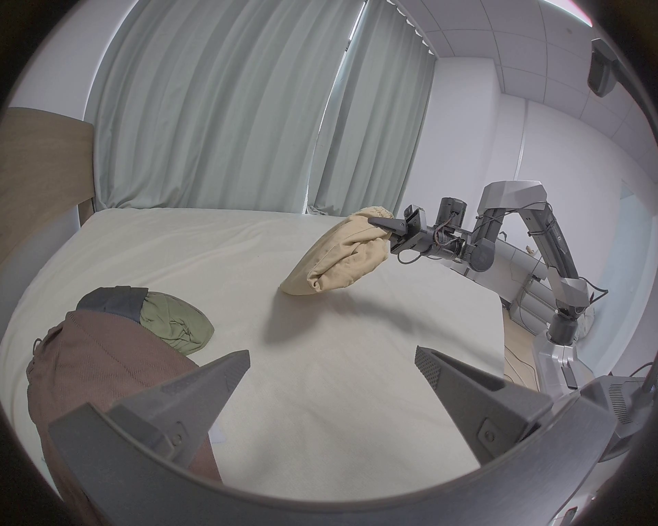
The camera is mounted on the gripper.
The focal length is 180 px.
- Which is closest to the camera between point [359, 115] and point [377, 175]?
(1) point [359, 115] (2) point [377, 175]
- (1)
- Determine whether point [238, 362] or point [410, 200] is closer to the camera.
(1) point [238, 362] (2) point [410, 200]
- (1)
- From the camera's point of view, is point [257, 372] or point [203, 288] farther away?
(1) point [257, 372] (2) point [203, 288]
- (2)
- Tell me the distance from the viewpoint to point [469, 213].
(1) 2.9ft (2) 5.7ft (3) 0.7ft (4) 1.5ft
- (2)
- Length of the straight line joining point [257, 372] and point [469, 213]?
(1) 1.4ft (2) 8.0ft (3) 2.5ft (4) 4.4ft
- (2)
